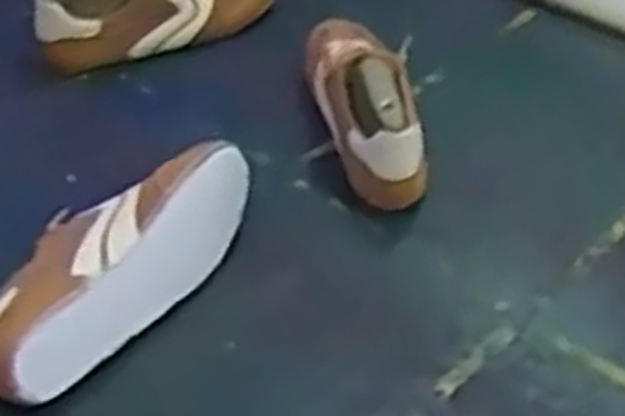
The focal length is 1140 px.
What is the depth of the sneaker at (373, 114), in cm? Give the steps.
Edge pixels: (336, 18), (406, 208)
Physical size parallel to the image plane ≈ 19.5 cm
Size in the image = √((406 − 336)² + (208 − 18)²) = 202 px
Distance from the camera = focal length × physical size / size in the image = 1140 × 19.5 / 202 = 110.0 cm
